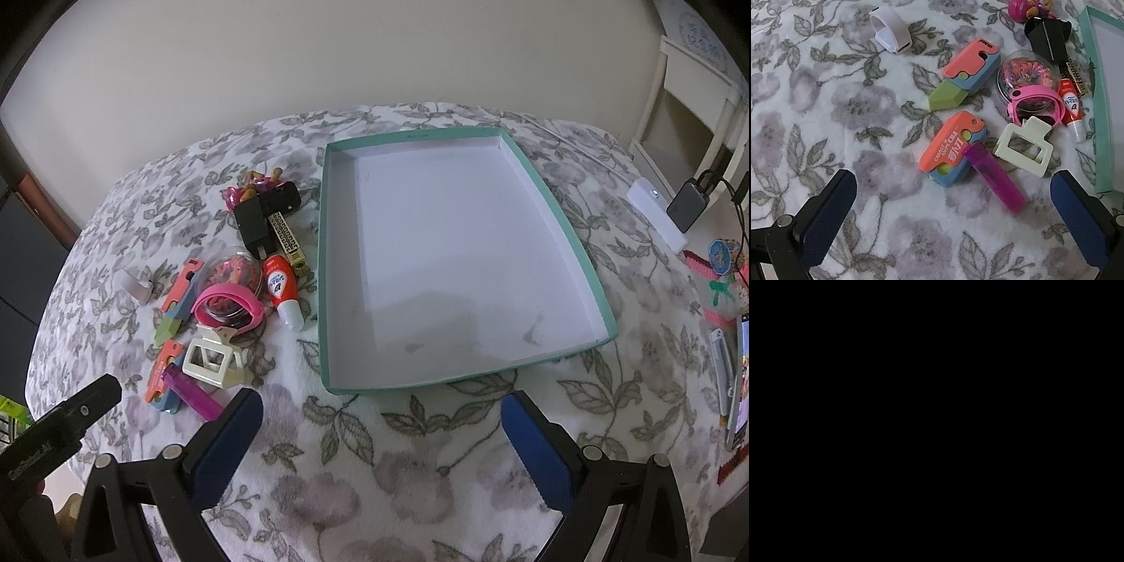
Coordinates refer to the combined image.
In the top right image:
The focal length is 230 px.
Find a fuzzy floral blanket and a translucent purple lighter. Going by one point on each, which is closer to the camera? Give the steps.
Fuzzy floral blanket: at (803, 81), depth ≈ 23.2 cm
Translucent purple lighter: at (996, 178), depth ≈ 19.2 cm
Depths: 19.2 < 23.2
Answer: translucent purple lighter
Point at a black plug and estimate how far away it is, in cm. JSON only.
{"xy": [1047, 36], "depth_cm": 24.4}
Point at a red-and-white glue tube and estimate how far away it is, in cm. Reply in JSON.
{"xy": [1071, 107], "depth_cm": 23.3}
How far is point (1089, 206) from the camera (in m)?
0.073
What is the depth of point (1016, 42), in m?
0.288
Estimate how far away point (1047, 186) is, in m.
0.210
